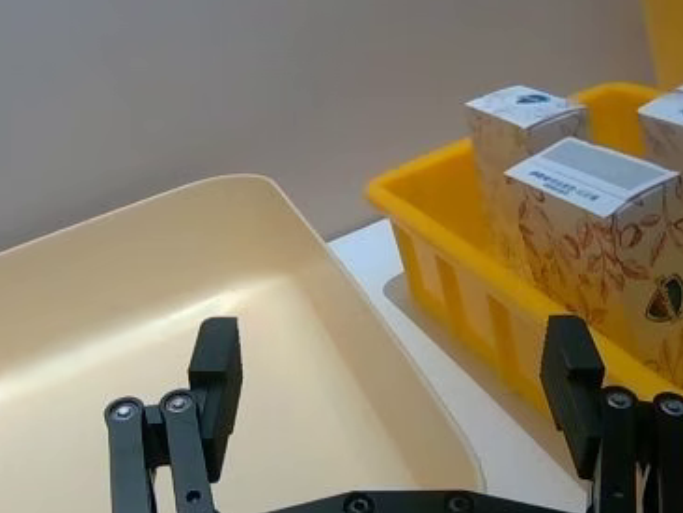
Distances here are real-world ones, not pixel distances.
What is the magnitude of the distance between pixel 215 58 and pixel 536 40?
0.232 meters

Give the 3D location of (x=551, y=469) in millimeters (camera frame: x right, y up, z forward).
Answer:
(84, -85, 298)

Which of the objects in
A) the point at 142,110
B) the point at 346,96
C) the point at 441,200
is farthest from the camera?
the point at 346,96

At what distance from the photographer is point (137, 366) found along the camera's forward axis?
1.449ft

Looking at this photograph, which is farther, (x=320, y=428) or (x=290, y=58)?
(x=290, y=58)

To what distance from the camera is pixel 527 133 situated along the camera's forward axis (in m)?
0.327

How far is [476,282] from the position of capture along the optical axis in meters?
0.307

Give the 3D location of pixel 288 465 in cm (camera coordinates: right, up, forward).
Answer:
(-2.3, -9.3, 33.6)

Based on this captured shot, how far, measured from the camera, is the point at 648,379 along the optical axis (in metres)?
0.218

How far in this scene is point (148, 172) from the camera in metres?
0.459

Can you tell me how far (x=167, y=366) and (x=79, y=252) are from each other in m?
0.088

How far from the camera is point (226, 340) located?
0.581ft

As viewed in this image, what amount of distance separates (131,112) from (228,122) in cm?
5.9

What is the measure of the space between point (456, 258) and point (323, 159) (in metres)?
0.198

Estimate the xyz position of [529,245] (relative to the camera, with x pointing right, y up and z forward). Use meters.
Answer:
(0.079, 0.005, 0.307)

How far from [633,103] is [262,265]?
0.246m

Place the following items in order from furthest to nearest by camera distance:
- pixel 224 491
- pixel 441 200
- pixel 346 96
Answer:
pixel 346 96, pixel 441 200, pixel 224 491

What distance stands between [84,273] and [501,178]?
0.256m

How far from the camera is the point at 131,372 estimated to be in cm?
43.7

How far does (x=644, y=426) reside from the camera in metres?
0.155

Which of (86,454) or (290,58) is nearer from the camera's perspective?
(86,454)

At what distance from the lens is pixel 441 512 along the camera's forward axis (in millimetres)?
129

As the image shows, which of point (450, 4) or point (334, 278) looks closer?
point (334, 278)
